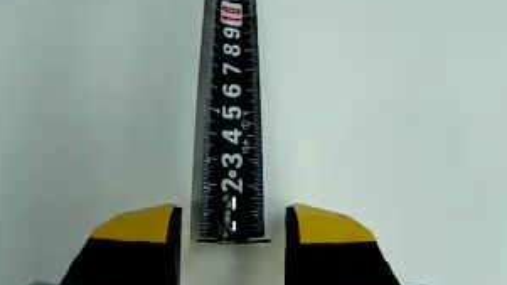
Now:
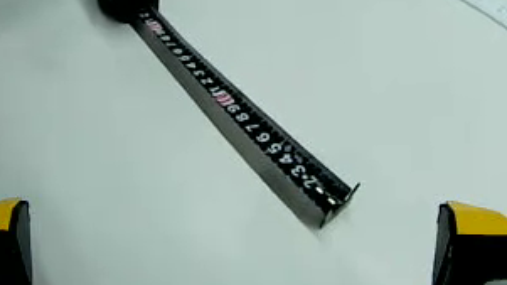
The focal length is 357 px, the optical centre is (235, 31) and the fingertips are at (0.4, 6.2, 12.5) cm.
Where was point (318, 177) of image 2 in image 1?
[244, 187]
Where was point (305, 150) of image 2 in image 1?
[259, 142]
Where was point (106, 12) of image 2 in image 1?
out of view
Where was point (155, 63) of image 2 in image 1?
out of view
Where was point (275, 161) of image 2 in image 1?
[215, 130]
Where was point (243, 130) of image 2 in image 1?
[215, 68]
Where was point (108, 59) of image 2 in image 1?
out of view
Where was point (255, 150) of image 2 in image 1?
[205, 103]
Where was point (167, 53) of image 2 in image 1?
out of view
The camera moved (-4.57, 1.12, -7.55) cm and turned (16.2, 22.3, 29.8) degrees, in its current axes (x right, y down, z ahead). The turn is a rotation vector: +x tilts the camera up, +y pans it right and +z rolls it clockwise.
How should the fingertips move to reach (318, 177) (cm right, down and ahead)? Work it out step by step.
Same point in image 1: (244, 187)
Lens distortion: significant, but it mostly cancels in the depth
Corrected for the turn = (244, 187) rotated by (-16.2, -22.3, -29.8) degrees = (220, 337)
Parallax in y = 337 - 177 = 160 px
Pixels from centre = 337 - 31 = 306 px
Depth = (focal length × move down - pixels from centre × move ahead) / parallax = (357 × 1.12 - 306 × (-7.55)) / 160 = (399.84 - (-2310.3)) / 160 = 2710.14 / 160 = 16.9 cm
Right of the camera ≈ 4.3 cm
Down from the camera ≈ 7.5 cm
From the fingertips = (right, down, depth) - fingertips = (4.3, 7.5, 16.9) - (0.4, 6.2, 12.5) = (3.9, 1.3, 4.4) cm
Between the fingers? no
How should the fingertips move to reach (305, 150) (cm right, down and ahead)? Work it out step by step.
Same point in image 1: (259, 142)
Lens distortion: small
Corrected for the turn = (259, 142) rotated by (-16.2, -22.3, -29.8) degrees = (207, 273)
Parallax in y = 273 - 150 = 123 px
Pixels from centre = 273 - 31 = 242 px
Depth = (focal length × move down - pixels from centre × move ahead) / parallax = (357 × 1.12 - 242 × (-7.55)) / 123 = (399.84 - (-1827.1)) / 123 = 2226.94 / 123 = 18.1 cm
Right of the camera ≈ 3.8 cm
Down from the camera ≈ 6.4 cm
From the fingertips = (right, down, depth) - fingertips = (3.8, 6.4, 18.1) - (0.4, 6.2, 12.5) = (3.4, 0.2, 5.6) cm
Between the fingers? no
